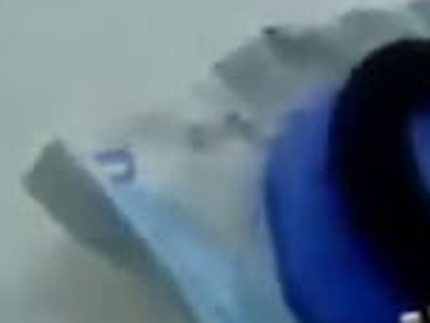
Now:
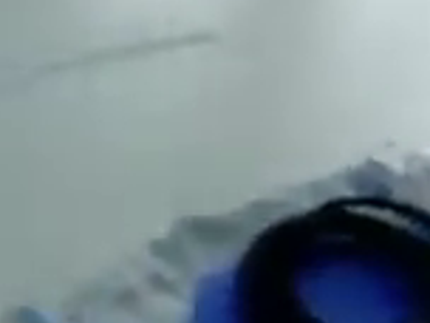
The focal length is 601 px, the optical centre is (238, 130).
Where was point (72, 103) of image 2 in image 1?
out of view
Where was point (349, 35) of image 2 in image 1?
out of view
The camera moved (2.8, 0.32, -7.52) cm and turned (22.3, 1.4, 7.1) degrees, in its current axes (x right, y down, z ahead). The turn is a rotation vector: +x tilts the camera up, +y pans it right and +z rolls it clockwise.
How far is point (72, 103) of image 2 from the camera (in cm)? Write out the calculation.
Match in image 1: out of view, so can't triangulate
Estimated depth ≈ 35.4 cm
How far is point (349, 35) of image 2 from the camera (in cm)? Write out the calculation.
Match in image 1: out of view, so can't triangulate
Estimated depth ≈ 53.9 cm
